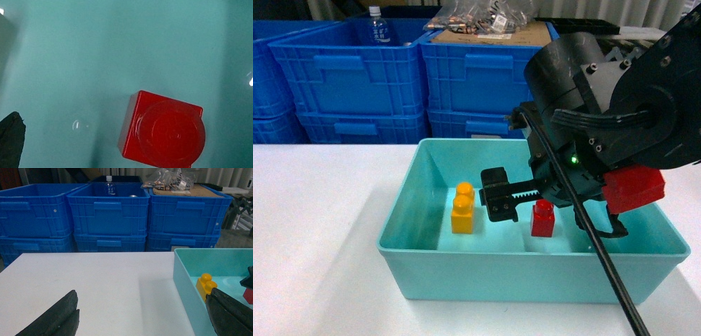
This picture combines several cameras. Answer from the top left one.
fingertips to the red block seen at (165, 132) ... 0.017 metres
